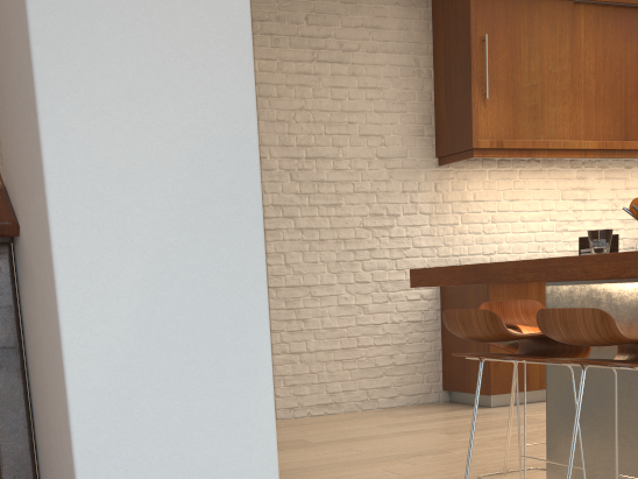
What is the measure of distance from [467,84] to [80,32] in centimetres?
527

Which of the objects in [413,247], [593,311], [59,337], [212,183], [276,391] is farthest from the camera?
[413,247]

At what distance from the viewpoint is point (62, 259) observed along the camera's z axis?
2.03 metres

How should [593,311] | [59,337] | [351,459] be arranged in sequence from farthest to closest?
[351,459]
[593,311]
[59,337]

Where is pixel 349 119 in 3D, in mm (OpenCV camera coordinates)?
(204, -765, 7195)

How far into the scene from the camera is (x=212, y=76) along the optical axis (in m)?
2.19

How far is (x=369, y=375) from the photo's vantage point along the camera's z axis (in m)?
7.15

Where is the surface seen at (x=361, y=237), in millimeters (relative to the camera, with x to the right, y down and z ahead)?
(290, -8, 7182)

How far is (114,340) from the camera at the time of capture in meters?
2.05

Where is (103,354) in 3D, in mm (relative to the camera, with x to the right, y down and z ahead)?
(-434, 225, 2044)

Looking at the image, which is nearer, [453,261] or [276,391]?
[276,391]

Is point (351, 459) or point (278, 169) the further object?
point (278, 169)

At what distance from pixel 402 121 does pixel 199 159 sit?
17.4ft

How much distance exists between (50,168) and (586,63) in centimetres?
613

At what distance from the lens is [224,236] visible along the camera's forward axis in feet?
7.13

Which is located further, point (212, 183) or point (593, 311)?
point (593, 311)

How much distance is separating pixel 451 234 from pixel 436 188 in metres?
0.34

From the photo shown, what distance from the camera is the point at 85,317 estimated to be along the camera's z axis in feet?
6.68

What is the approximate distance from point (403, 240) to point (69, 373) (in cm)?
543

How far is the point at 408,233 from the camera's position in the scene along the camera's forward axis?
7345mm

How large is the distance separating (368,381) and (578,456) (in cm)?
342

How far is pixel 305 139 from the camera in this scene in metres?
7.05

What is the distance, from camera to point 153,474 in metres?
2.07
